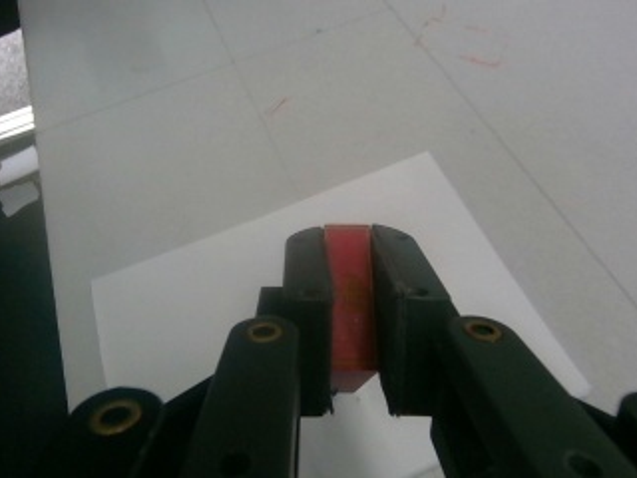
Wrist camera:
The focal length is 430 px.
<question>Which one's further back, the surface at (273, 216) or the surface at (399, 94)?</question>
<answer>It's the surface at (399, 94).</answer>
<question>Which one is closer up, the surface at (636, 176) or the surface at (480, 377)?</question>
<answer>The surface at (480, 377), it seems.</answer>
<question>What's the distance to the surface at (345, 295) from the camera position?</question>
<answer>The camera is 0.097 meters from the surface at (345, 295).</answer>
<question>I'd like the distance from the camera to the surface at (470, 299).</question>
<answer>0.156 meters, roughly.</answer>
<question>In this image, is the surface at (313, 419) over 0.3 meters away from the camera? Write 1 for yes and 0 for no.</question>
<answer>0</answer>
